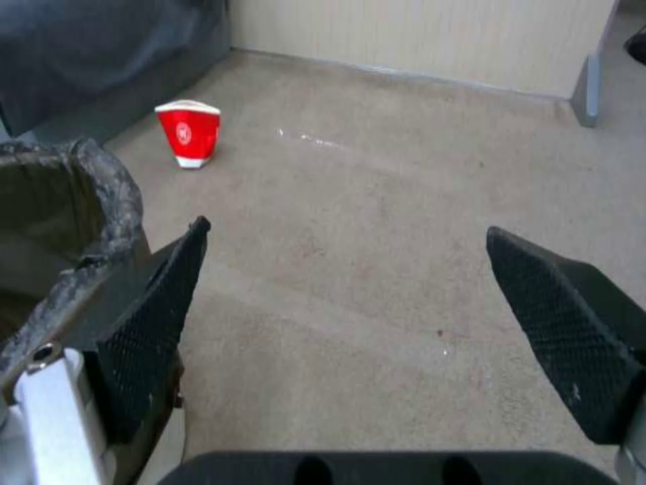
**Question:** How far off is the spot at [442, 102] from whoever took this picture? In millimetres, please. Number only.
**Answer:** 1037

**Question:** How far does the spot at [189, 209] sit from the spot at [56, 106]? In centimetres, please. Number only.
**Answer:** 33.6

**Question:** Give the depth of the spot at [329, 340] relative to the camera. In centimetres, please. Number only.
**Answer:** 50.3

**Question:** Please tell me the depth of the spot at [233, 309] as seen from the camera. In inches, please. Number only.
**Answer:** 21.2

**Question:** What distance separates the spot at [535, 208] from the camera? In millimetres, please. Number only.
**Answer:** 704

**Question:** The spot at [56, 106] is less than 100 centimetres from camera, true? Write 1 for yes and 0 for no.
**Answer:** 1

